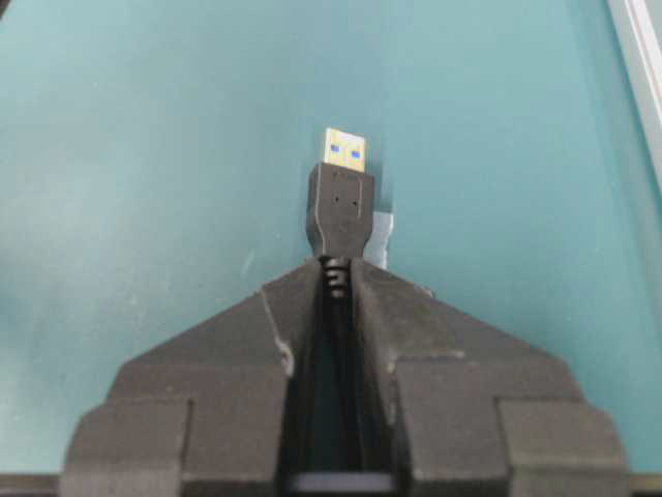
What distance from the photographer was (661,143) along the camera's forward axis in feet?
0.52

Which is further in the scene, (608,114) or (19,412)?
(608,114)

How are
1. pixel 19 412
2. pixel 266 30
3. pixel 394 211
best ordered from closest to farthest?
1. pixel 19 412
2. pixel 394 211
3. pixel 266 30

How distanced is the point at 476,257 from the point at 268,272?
1.91 inches

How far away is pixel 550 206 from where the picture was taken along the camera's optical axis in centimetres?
15.8

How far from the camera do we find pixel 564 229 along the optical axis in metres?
0.15

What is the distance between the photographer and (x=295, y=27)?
18.0 cm

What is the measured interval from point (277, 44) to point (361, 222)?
0.178 ft

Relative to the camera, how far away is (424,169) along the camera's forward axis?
0.16 metres

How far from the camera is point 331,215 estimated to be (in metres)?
0.16

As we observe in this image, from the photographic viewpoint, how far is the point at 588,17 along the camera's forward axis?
18.6 cm

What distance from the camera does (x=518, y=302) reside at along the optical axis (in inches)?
5.76

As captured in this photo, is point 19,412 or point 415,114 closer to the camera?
point 19,412

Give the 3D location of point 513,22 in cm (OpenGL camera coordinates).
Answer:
(5.1, 6.5, -18.5)

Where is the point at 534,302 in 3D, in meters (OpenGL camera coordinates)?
(0.045, -0.010, -0.146)

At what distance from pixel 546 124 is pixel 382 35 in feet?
0.16

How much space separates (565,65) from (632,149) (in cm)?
3.0

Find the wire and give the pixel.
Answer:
[340,212]
